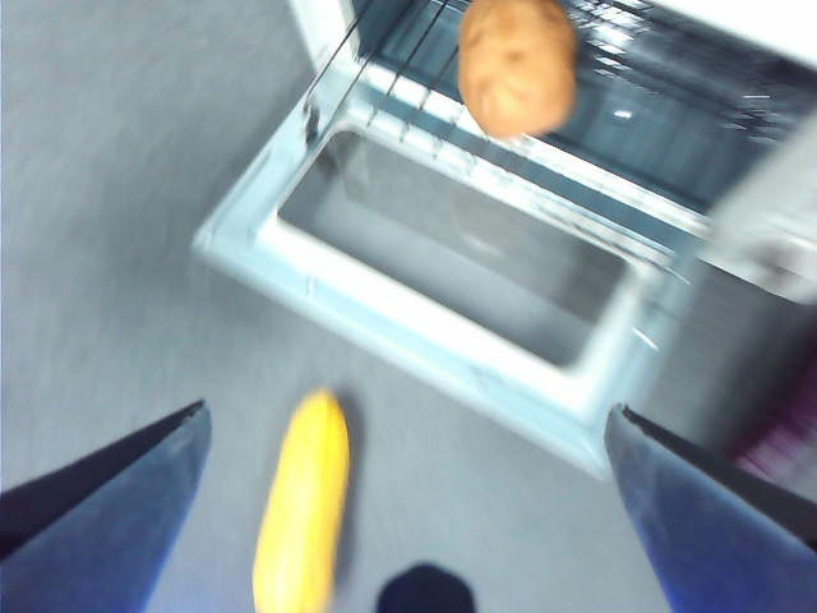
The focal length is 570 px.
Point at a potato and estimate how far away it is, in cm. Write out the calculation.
Location: (517, 44)
Endpoints: (460, 68), (573, 68)
Size in the image = 573 - 460 = 113 px
Physical size: about 5.9 cm
Depth = focal length * physical size / size in the image = 570 * 5.9 / 113 = 29.8 cm
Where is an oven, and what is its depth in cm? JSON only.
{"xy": [520, 271], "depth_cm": 40.6}
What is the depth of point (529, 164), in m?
0.38
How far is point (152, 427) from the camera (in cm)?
9.6
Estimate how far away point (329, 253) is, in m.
0.37
